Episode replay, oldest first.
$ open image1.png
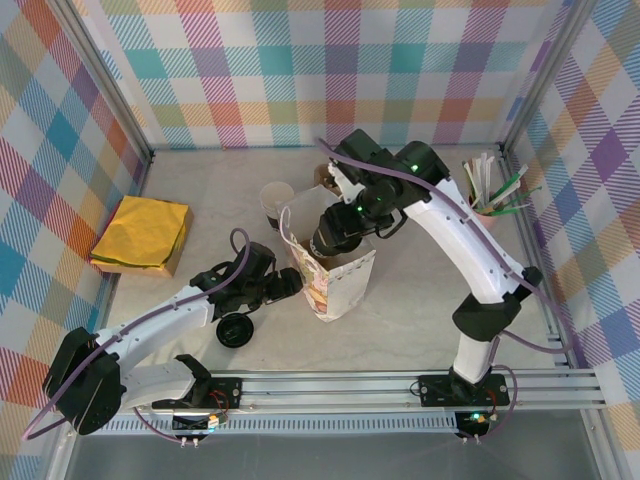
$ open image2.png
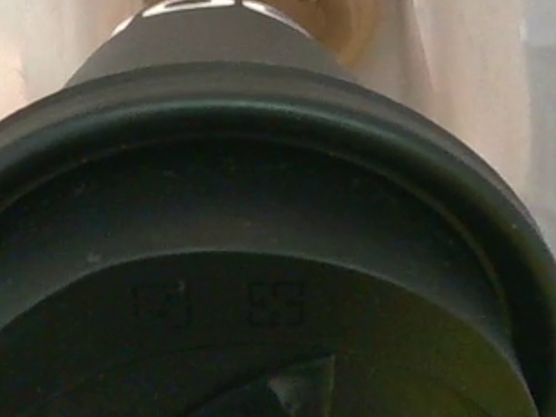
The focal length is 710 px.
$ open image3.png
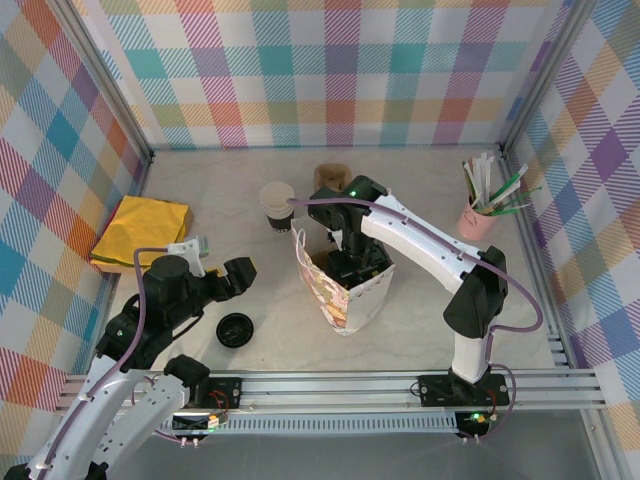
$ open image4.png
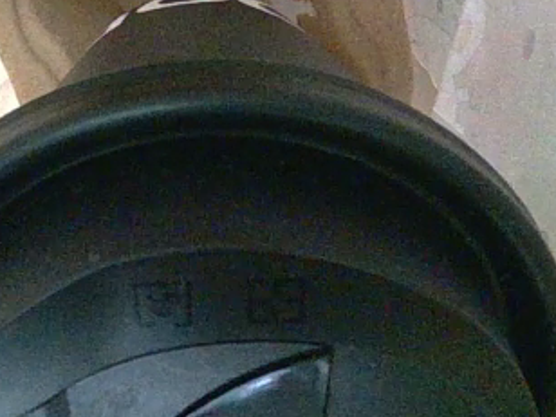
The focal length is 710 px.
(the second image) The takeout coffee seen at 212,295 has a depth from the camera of 7 cm.
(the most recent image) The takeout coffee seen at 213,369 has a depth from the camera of 6 cm.
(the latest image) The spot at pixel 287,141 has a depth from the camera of 8 cm.
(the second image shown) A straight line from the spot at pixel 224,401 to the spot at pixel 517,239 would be 4 cm long.
